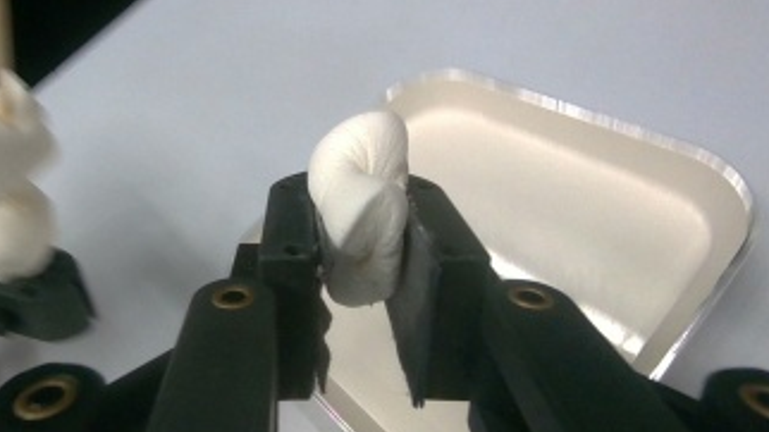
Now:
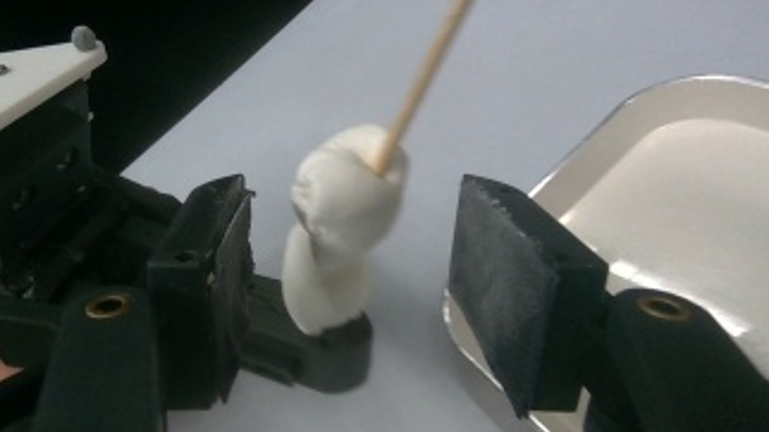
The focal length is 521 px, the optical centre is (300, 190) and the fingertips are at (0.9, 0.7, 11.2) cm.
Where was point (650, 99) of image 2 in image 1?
[406, 87]
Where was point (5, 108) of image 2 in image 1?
out of view
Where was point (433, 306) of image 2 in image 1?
[218, 266]
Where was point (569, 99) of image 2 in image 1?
[356, 89]
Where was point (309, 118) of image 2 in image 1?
[146, 102]
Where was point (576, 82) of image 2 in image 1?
[363, 74]
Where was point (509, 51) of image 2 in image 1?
[317, 46]
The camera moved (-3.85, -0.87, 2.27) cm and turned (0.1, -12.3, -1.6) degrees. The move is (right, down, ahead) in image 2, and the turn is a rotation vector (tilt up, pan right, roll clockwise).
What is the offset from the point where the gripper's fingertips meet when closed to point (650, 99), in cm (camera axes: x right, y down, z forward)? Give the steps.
Same point in image 1: (406, 87)
Lens distortion: small
Without the rotation = (406, 87) rotated by (-0.1, 12.3, 1.6) degrees = (533, 85)
Disparity in x = 533 - 650 = -117 px
Pixels from centre = 533 - 300 = 233 px
Depth = (focal length × move right - pixels from centre × move ahead) / disparity = (521 × (-3.85) - 233 × 2.27) / (-117) = (-2005.85 - 528.91) / (-117) = -2534.76 / (-117) = 21.7 cm
Right of the camera ≈ 14.8 cm
Down from the camera ≈ -3.9 cm
From the fingertips = (right, down, depth) - fingertips = (14.8, -3.9, 21.7) - (0.9, 0.7, 11.2) = (13.9, -4.6, 10.5) cm
Between the fingers? no
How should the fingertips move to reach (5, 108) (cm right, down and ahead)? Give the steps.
Same point in image 1: out of view, so can't triangulate
Depth by eye ≈ 15.3 cm
Right of the camera = (x - centre x) × depth / focal length = (5 - 300) × 15.3 / 521 = -8.7 cm
Down from the camera = (y - centre y) × depth / focal length = (108 - 190) × 15.3 / 521 = -2.4 cm
From the fingertips = (right, down, depth) - fingertips = (-8.7, -2.4, 15.3) - (0.9, 0.7, 11.2) = (-9.6, -3.1, 4.1) cm
Between the fingers? no
